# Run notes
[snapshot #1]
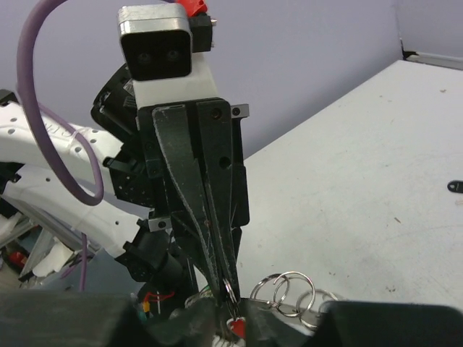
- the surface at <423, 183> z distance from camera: 17.2in
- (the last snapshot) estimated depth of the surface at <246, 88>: 28.1in
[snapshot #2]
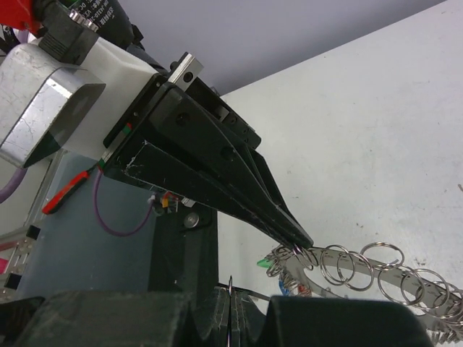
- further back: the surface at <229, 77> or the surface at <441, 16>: the surface at <229, 77>
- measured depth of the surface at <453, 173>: 14.0in
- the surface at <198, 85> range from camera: 6.5in
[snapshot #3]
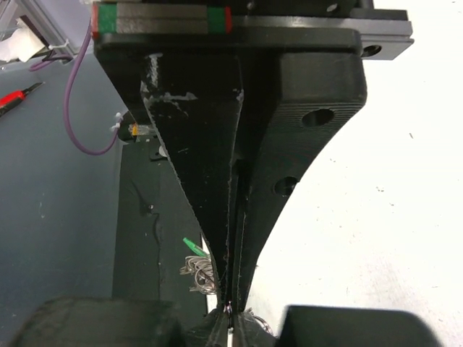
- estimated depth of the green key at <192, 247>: 15.3in
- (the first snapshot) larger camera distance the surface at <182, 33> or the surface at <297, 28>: the surface at <297, 28>
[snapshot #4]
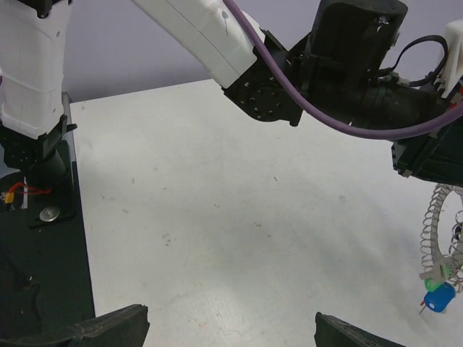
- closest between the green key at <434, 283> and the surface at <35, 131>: the green key at <434, 283>
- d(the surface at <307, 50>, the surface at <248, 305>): 12.3in
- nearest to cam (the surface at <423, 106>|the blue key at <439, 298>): the surface at <423, 106>
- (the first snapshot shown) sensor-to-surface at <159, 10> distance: 6.6in
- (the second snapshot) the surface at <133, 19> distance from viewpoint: 23.8in
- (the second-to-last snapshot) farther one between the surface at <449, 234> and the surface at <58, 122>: the surface at <58, 122>
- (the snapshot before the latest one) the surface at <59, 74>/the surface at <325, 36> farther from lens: the surface at <59, 74>
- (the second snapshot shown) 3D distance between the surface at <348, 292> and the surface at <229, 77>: 22.7in
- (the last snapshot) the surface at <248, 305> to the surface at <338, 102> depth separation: 4.0in
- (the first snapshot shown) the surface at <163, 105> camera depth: 7.3in
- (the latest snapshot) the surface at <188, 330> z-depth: 14.0in
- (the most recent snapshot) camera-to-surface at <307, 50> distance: 10.2in
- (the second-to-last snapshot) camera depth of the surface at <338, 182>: 15.9in
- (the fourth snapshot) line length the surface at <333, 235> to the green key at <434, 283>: 5.5in
